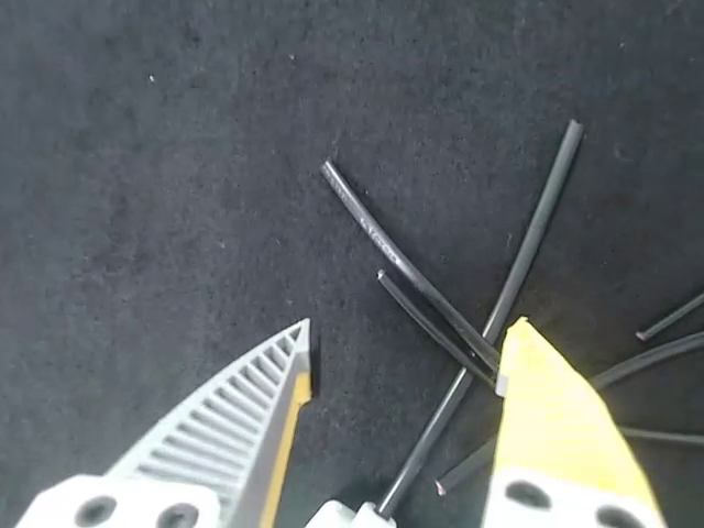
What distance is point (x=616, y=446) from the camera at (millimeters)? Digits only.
85
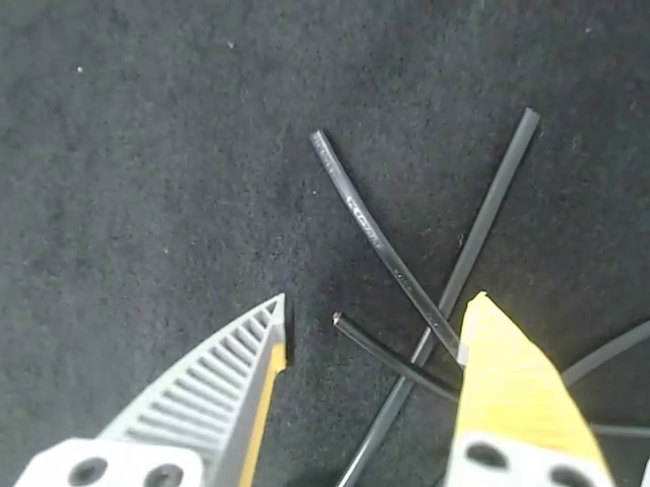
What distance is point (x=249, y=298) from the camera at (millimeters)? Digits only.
142
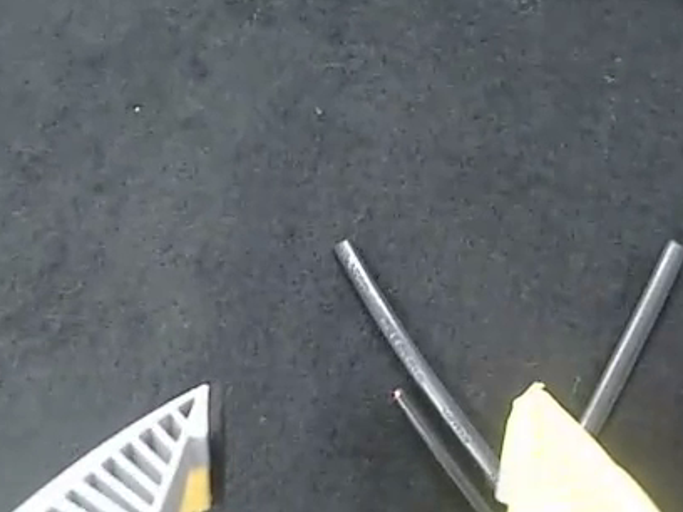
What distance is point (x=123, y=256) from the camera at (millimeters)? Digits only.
177
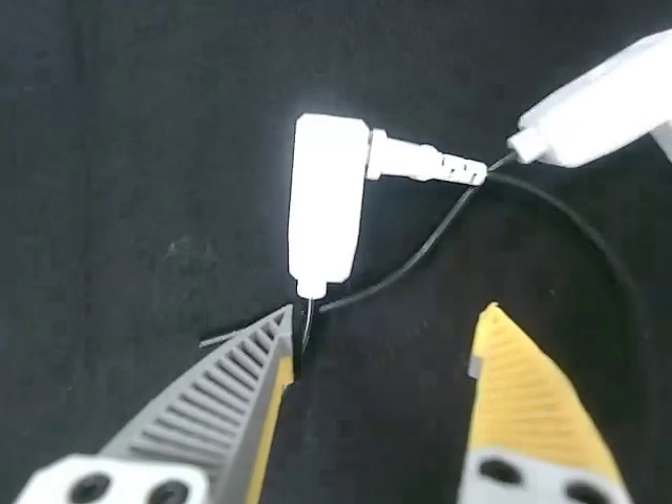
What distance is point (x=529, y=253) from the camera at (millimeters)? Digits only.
164
